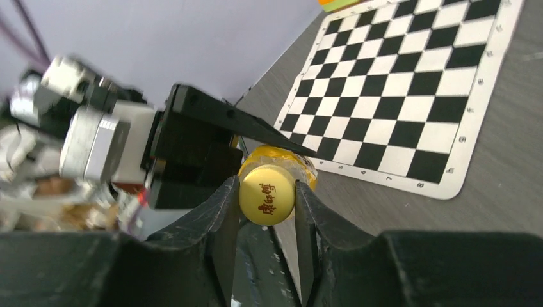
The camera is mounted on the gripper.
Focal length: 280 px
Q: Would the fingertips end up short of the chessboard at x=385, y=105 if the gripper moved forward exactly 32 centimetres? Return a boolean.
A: false
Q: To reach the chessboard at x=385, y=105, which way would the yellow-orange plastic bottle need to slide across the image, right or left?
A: right
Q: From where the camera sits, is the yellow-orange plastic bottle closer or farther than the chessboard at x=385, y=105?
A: closer
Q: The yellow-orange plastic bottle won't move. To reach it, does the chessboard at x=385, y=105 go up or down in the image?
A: down
